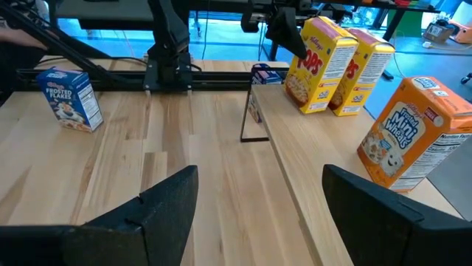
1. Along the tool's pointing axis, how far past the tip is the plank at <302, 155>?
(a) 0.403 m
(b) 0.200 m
b
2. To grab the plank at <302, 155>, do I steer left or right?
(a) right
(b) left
a
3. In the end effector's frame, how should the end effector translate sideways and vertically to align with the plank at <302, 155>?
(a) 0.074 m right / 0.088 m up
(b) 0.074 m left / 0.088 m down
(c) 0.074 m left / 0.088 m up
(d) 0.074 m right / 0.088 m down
d
